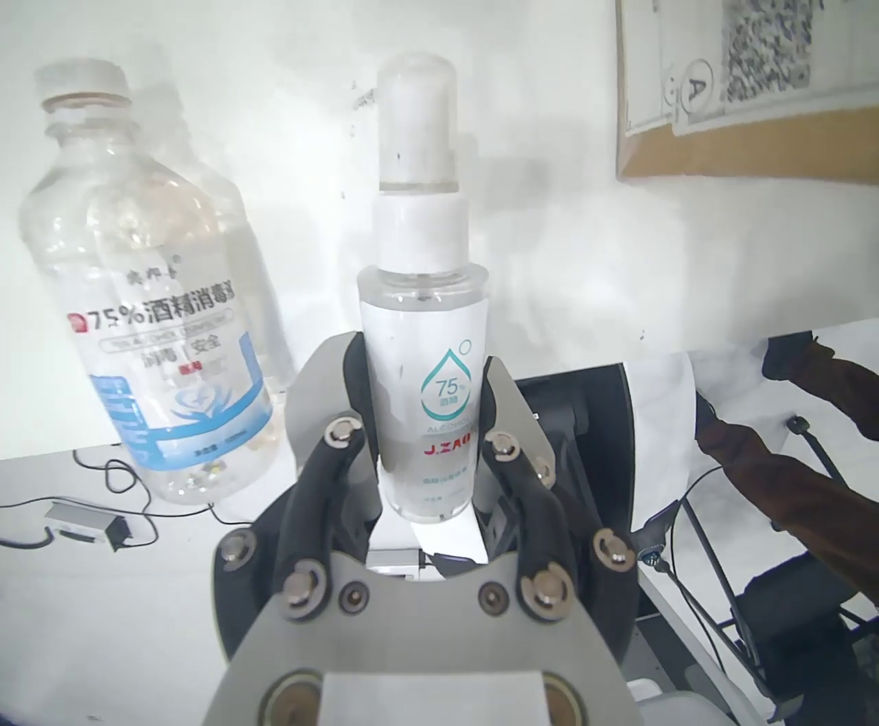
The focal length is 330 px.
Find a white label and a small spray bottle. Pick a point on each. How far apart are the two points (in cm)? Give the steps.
White label: pixel (426, 359), depth ~ 9.8 cm
Small spray bottle: pixel (422, 298), depth ~ 9.2 cm
Gap in the image plane ~ 1.7 cm
Depth gap = 9.8 - 9.2 = 0.6 cm
Total distance = sqrt(gap in the image plane**2 + depth gap**2) = sqrt(1.7**2 + 0.6**2) = 1.8 cm
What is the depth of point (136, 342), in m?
0.116
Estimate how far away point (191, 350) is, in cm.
12.6
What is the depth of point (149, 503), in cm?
107.2
